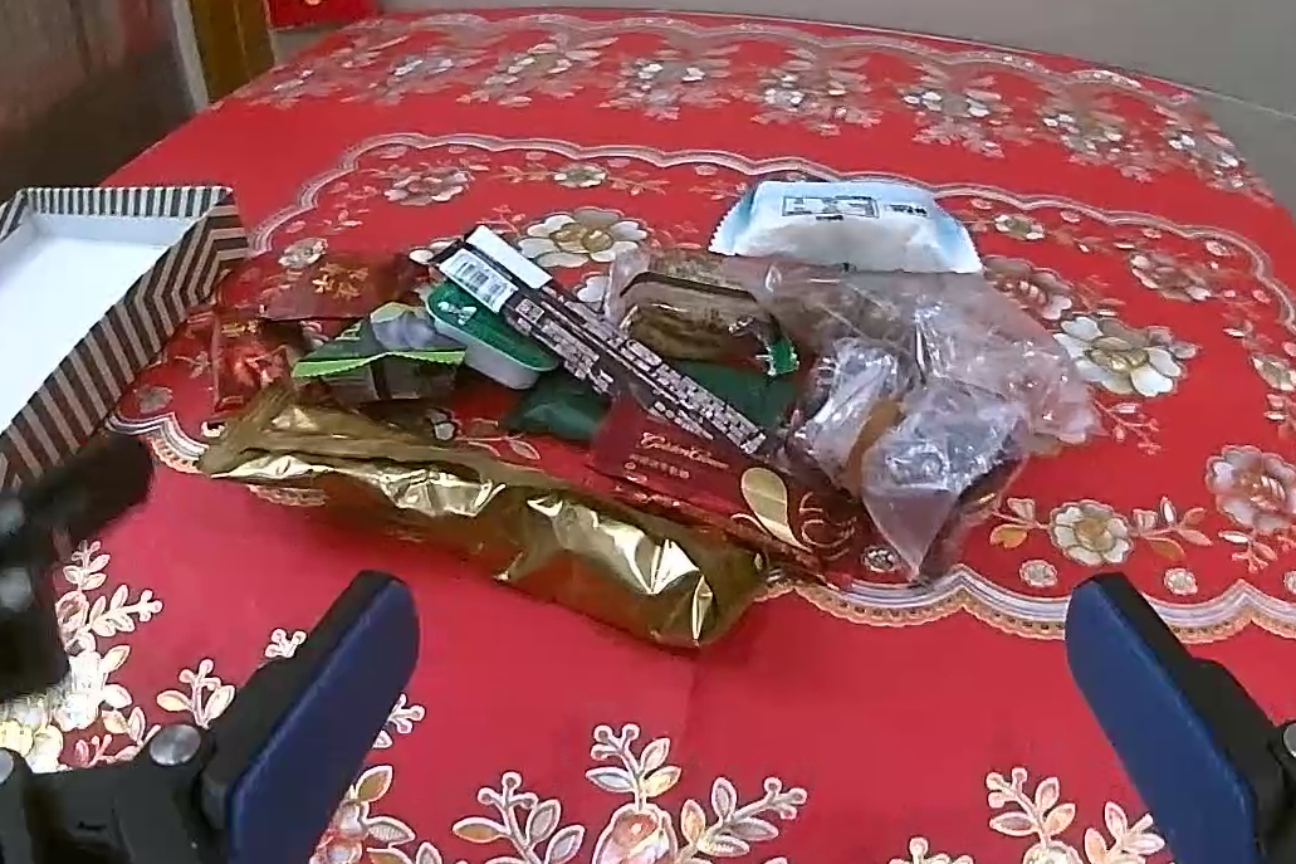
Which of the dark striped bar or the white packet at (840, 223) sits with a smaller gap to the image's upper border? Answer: the white packet
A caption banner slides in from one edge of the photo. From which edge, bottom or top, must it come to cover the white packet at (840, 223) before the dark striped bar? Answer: top
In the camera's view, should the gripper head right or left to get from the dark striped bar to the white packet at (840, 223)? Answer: right
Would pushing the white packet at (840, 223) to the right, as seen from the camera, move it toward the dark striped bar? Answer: no
